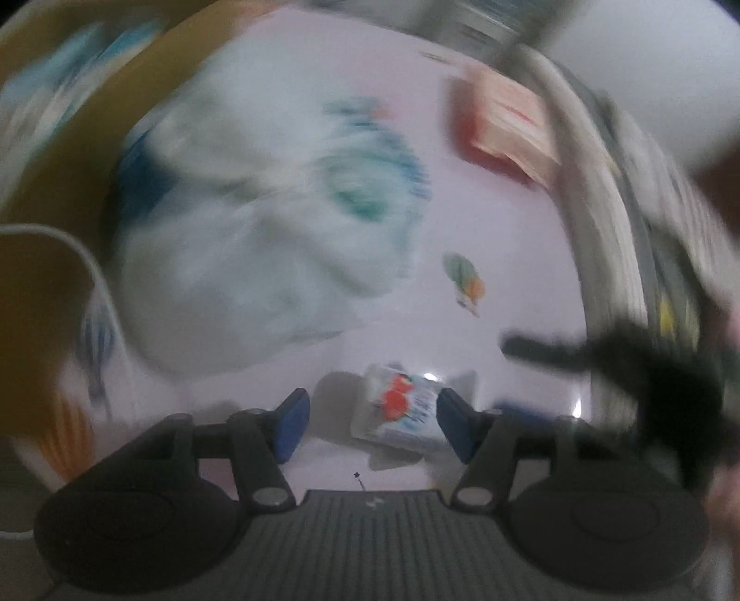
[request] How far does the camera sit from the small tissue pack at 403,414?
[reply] 7.1 inches
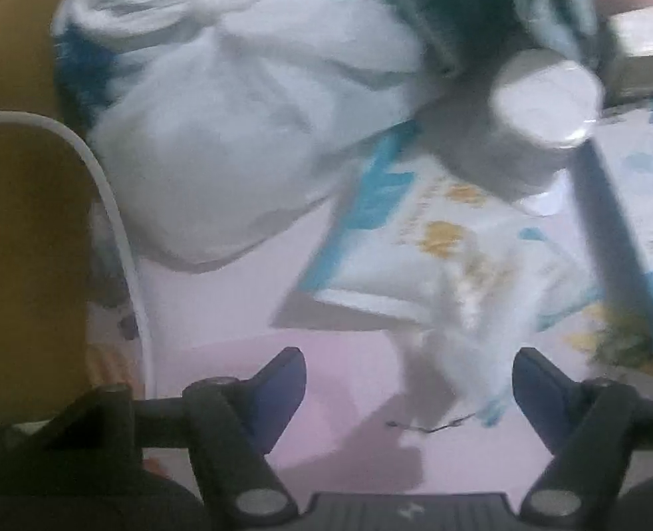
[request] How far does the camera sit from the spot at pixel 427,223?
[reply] 8.0 inches
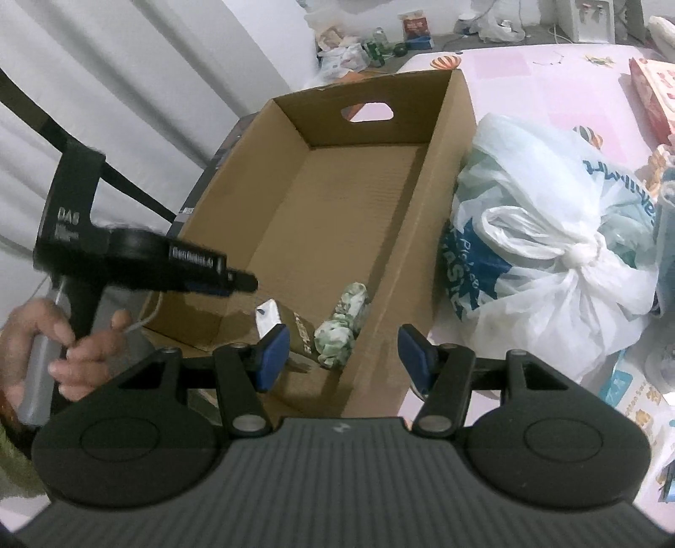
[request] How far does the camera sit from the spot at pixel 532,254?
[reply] 7.4 inches
